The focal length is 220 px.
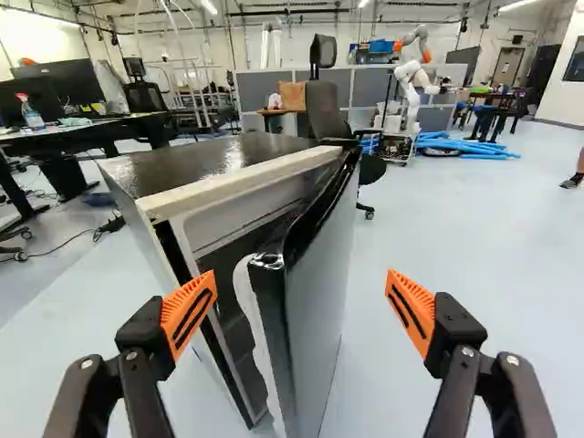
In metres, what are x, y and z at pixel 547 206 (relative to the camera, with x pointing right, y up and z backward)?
(2.244, 0.191, -1.920)

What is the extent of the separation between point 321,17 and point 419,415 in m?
9.421

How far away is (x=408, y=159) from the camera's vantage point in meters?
2.932

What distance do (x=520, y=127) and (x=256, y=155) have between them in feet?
27.094

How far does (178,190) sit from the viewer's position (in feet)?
1.030

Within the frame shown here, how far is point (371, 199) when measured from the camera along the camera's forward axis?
217.1 cm

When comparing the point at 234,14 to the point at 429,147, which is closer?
the point at 429,147

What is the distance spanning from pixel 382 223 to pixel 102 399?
185.1 centimetres

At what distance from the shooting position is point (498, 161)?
313.6 cm

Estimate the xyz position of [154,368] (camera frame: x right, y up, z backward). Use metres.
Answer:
(-0.073, -0.070, -0.108)

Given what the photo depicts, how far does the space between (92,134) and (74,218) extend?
1262 mm

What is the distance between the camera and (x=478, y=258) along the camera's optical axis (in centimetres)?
138.9

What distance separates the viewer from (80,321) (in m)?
1.060

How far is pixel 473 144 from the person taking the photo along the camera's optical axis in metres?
3.239

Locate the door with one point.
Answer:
(318, 301)

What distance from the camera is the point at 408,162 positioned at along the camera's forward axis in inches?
123.67

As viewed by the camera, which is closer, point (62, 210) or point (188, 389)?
point (188, 389)

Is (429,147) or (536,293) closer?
(536,293)
